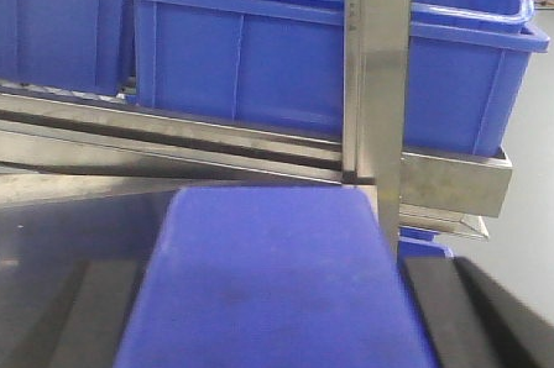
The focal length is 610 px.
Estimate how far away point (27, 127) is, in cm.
70.5
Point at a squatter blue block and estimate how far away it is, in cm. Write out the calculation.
Pixel: (275, 336)
Opposite edges: (130, 319), (418, 319)
Apparent size = 418 - 130 = 288 px
True size ~ 4.1 cm
Distance = focal length * true size / apparent size = 610 * 4.1 / 288 = 8.7 cm
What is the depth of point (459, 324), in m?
0.092
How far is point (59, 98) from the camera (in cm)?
72.7
